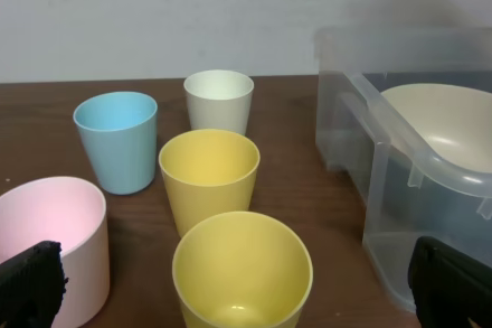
The pink cup at (54, 208) and the yellow cup at (208, 158) sit about 5.0 in from each other.
The true length of the light blue cup at (116, 116), not its pixel size, is 4.0 in.
A gripper closing on the light blue cup at (116, 116) needs an opening of about 2.6 in.
Of the yellow cup at (208, 158) and the pink cup at (54, 208), the one sitting further away is the yellow cup.
